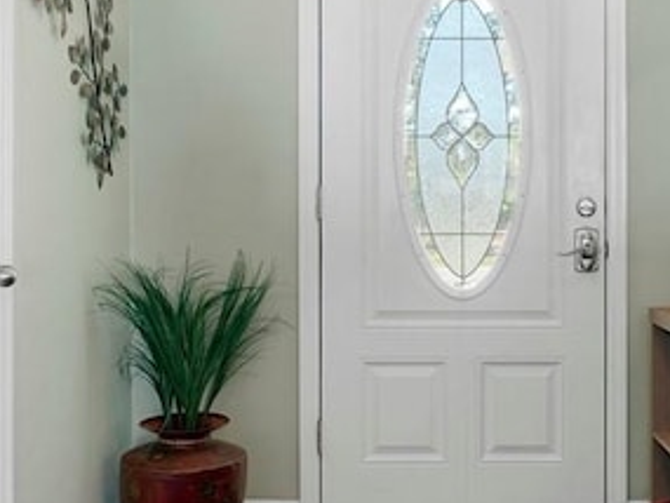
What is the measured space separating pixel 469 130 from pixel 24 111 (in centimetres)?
136

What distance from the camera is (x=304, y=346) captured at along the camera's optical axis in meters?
3.25

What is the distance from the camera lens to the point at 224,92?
10.7ft

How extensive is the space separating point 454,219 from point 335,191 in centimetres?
40

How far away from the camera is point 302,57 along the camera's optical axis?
322 centimetres

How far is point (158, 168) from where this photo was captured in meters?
3.29

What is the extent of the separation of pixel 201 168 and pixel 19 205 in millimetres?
856

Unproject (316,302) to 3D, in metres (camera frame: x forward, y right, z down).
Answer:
(3.25, -0.06, 0.16)

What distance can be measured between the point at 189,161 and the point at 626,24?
148 cm

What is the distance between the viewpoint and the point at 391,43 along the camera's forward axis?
10.5 ft

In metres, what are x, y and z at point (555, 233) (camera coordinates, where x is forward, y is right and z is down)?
(3.15, 0.71, -0.06)

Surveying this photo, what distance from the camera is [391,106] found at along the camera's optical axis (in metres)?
3.21

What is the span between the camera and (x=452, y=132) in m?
3.20

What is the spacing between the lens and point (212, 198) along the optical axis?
10.7 ft

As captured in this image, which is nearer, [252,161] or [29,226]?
[29,226]

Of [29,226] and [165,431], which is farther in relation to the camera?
[165,431]

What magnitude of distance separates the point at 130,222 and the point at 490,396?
4.21 feet

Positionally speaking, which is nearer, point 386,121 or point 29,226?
point 29,226

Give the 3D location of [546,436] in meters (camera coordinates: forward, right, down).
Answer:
(3.19, 0.68, 0.59)

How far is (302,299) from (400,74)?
793mm

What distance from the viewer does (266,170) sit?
3256 mm
